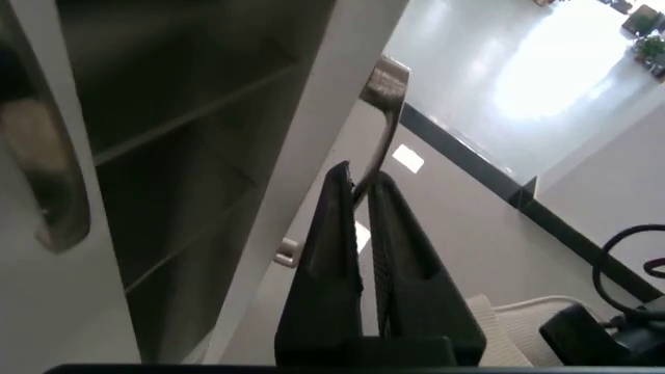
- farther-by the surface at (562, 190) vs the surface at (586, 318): 93.6 cm
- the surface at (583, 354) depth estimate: 21.7 cm
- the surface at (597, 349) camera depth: 21.4 cm
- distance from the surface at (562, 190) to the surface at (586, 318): 113.1 cm
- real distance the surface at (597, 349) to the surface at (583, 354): 0.9 cm
